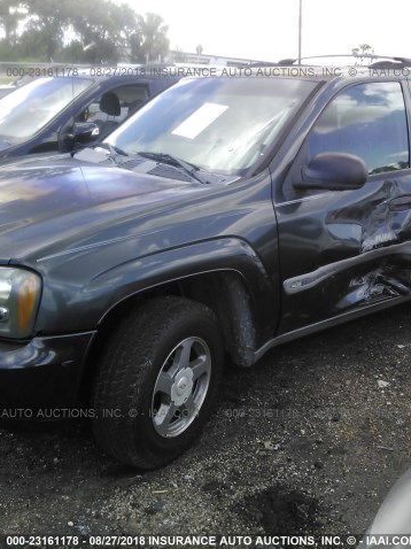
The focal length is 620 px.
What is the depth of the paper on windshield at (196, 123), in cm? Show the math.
Opposite edges: (171, 133), (228, 106)
Physical span ≈ 35.0 cm
Apparent span = √((228 - 171)² + (133 - 106)²) = 63 px
Distance = focal length · physical span / apparent span = 620 · 35.0 / 63 = 344.4 cm
